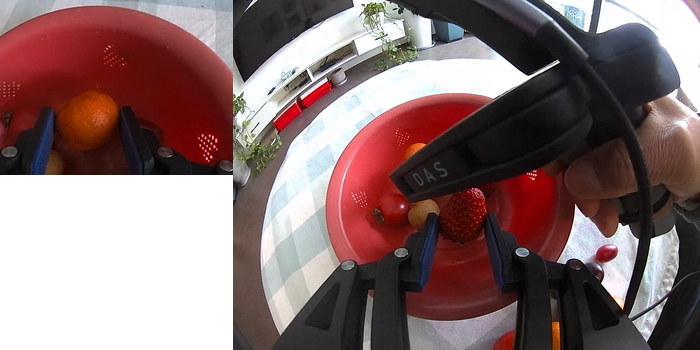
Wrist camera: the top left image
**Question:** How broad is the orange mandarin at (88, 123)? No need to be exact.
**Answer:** 0.04 metres

